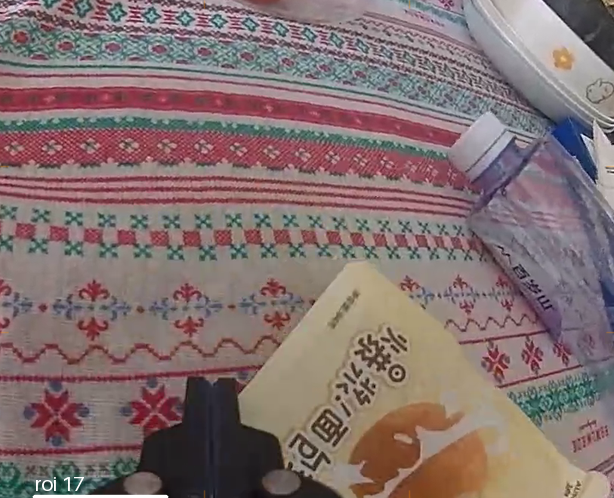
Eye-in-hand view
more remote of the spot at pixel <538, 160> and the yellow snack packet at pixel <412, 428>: spot at pixel <538, 160>
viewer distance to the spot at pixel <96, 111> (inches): 6
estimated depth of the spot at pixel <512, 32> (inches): 11
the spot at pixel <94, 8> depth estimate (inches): 8
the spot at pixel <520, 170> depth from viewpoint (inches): 7
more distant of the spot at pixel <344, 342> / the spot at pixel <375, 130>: spot at pixel <375, 130>
